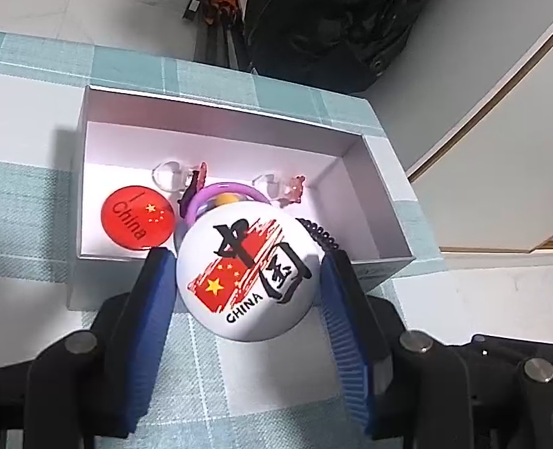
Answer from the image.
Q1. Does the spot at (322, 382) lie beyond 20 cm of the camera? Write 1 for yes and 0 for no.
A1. 1

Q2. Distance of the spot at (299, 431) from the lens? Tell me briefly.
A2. The spot at (299, 431) is at a depth of 22 cm.

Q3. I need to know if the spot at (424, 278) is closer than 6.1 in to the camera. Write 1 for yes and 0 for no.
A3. 0

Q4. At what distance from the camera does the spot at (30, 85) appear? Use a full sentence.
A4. The spot at (30, 85) appears at a camera distance of 24 cm.

